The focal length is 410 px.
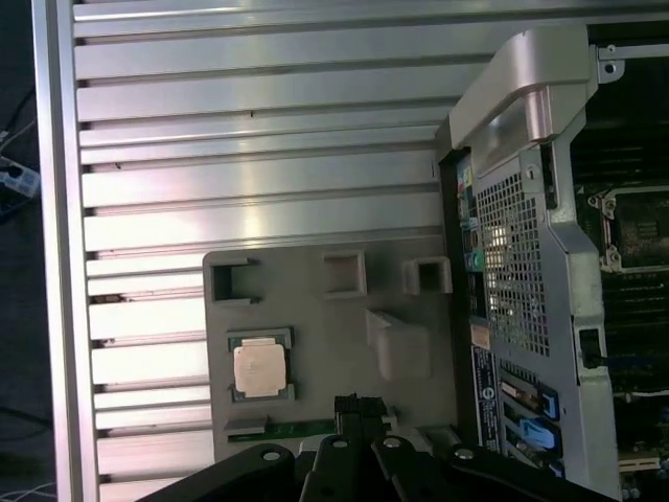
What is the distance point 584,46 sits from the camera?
0.698 ft

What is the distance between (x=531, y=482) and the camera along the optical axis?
0.097 metres

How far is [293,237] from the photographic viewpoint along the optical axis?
0.376 meters

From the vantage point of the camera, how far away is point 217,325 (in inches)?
14.33

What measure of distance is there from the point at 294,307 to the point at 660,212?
1.101 ft

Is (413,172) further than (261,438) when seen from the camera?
Yes

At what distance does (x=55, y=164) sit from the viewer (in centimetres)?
37.3

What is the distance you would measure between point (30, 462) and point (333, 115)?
136.2cm

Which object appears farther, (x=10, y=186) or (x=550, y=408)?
(x=10, y=186)

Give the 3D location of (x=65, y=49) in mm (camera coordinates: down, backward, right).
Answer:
(-190, -377, -248)

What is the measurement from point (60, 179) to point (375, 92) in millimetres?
301

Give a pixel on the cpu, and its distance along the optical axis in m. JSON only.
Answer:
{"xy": [259, 368], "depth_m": 0.349}

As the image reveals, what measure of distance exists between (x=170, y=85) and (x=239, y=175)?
0.106m

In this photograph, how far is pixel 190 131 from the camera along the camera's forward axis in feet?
1.240

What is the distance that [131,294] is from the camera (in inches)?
14.85

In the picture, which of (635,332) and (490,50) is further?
(490,50)

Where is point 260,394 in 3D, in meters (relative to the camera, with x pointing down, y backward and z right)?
(0.118, -0.350, -0.062)

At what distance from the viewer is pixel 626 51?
0.215m
